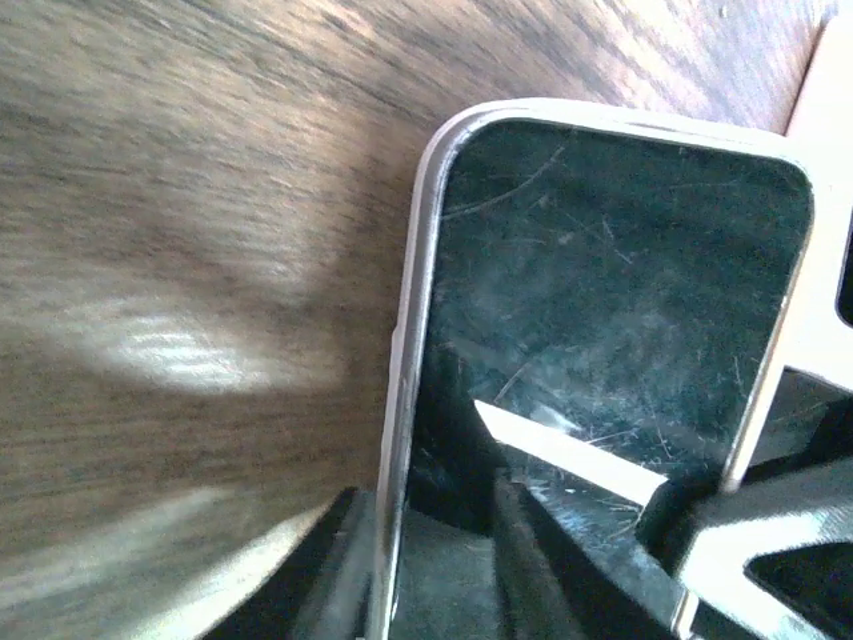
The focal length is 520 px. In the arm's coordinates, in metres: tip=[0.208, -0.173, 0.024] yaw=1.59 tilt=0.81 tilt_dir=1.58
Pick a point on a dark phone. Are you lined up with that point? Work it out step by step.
Dark phone: pixel (613, 307)
Going straight down, the gripper lands at: (410, 497)
Offset right in the picture ≈ 0.035 m
Offset up in the picture ≈ 0.033 m
Picture right, in the arm's axes = (cos(yaw), sin(yaw)) = (cos(1.59), sin(1.59)) = (-0.019, 1.000)
Picture up, in the arm's axes = (-sin(yaw), cos(yaw)) = (-1.000, -0.019)
Move = offset right × picture right + offset up × picture up = 0.035 × (-0.019, 1.000) + 0.033 × (-1.000, -0.019) = (-0.034, 0.034) m
Target = tip + move = (0.208, -0.173) + (-0.034, 0.034) = (0.174, -0.139) m
Length of the move = √((-0.034)² + 0.034²) = 0.048 m
Lined up (within 0.02 m)? 0.048 ≥ 0.02, so no
